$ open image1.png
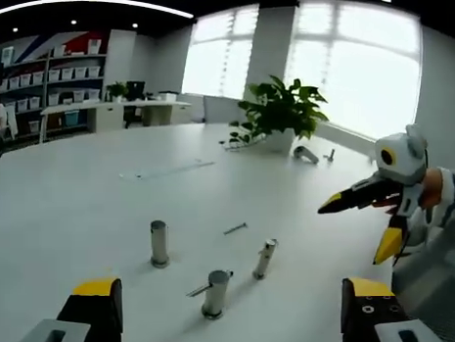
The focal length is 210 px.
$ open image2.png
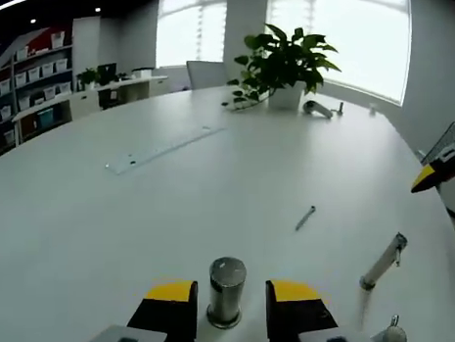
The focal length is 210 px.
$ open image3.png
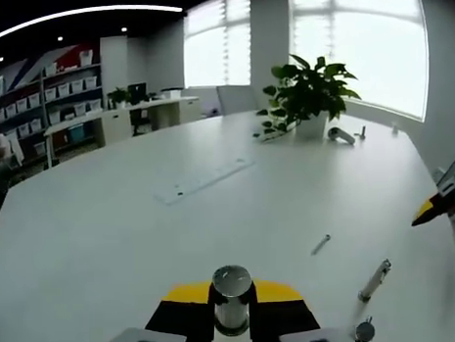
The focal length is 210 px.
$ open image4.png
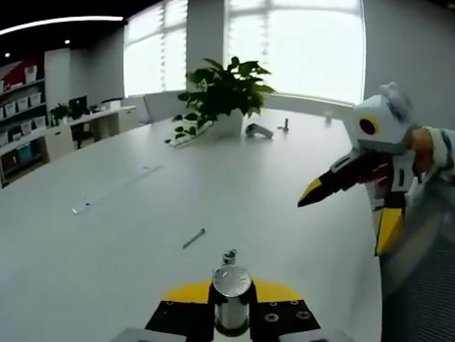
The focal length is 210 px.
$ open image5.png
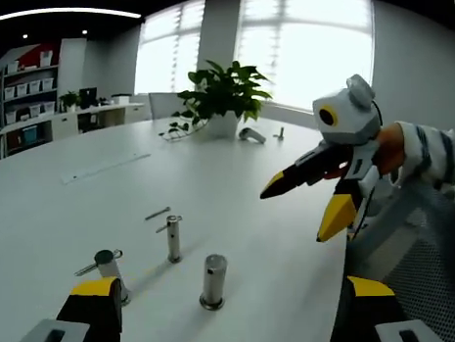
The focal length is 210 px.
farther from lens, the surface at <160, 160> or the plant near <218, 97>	The plant near <218, 97>.
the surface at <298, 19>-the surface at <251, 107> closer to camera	The surface at <251, 107>.
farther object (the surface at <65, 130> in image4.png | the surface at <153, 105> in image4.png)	The surface at <65, 130> in image4.png.
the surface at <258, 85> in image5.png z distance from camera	887 mm.
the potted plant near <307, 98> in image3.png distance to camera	762 mm.
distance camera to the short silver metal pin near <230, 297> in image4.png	86 mm.
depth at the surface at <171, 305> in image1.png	195 mm.
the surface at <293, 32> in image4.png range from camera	2005 mm.
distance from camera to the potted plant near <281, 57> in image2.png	689 mm.
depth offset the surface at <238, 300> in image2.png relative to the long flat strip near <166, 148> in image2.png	-285 mm.
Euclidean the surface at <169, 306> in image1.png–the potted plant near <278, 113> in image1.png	855 mm.
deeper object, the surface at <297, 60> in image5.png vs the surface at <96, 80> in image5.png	The surface at <96, 80> in image5.png.
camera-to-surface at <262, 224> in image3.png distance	330 mm.
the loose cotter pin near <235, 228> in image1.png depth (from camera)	356 mm.
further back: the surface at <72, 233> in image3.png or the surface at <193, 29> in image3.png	The surface at <193, 29> in image3.png.
